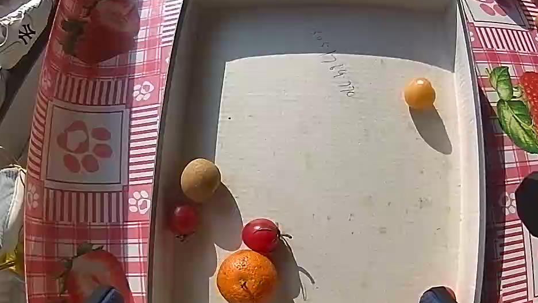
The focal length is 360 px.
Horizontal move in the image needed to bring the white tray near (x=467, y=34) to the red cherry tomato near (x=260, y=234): left.
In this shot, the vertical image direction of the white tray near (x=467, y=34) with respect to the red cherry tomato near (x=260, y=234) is up.
